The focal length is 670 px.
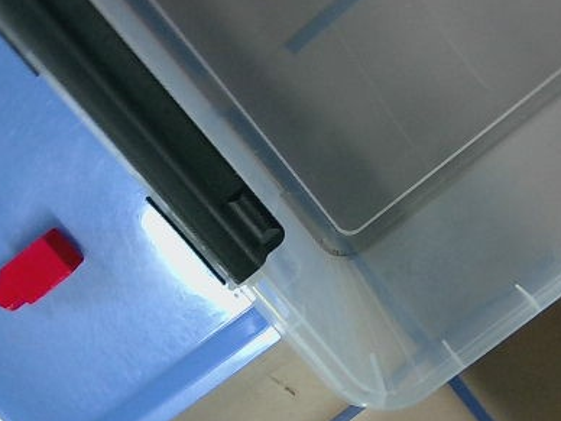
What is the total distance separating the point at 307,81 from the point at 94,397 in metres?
0.276

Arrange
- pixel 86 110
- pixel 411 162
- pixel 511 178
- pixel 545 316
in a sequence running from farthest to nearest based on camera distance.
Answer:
1. pixel 545 316
2. pixel 411 162
3. pixel 511 178
4. pixel 86 110

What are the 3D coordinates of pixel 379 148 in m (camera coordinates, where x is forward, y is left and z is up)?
(0.464, -0.069, 0.043)

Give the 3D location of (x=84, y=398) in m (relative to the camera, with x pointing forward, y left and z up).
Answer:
(0.495, 0.144, -0.139)

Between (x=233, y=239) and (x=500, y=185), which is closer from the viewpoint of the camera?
(x=233, y=239)

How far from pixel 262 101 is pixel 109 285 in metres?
0.169

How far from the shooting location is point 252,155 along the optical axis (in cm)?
46.0

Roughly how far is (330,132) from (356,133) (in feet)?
0.059

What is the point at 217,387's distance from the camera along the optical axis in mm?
498

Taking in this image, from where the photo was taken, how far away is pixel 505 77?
0.457 m

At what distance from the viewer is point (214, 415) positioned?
50.2 cm

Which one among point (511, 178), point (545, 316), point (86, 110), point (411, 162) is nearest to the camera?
point (86, 110)

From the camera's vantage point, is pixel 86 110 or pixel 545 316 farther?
pixel 545 316

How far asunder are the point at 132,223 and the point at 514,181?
25.9 cm

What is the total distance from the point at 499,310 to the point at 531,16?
0.231 meters

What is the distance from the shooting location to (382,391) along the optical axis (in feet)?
1.044

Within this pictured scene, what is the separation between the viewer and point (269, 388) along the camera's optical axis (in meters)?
0.500

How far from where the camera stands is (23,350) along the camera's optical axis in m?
0.485

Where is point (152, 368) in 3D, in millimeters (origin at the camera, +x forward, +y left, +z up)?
(493, 94, -116)

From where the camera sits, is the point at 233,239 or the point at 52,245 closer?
the point at 233,239

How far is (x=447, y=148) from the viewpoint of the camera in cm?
46.6

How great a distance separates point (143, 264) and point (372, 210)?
0.166 meters

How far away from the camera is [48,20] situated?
27.6 cm
